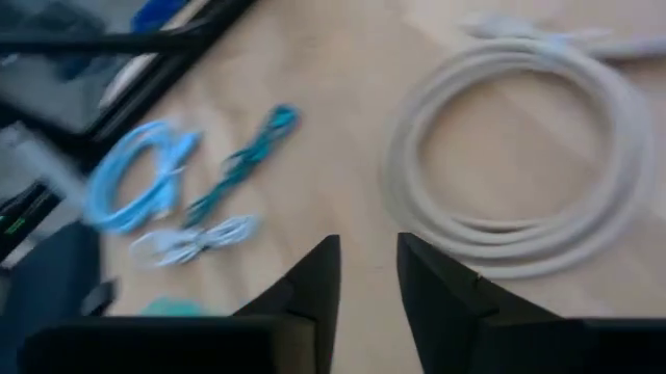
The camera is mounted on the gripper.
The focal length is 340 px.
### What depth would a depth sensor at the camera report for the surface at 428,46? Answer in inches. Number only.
10.4

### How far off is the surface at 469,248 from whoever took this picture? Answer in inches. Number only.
7.6

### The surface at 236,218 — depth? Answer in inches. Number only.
11.6

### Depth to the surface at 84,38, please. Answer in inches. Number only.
15.3

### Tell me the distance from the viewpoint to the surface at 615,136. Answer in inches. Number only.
7.0

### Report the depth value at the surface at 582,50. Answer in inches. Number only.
7.9

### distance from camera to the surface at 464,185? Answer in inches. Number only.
8.3

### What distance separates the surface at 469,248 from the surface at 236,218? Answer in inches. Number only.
7.6

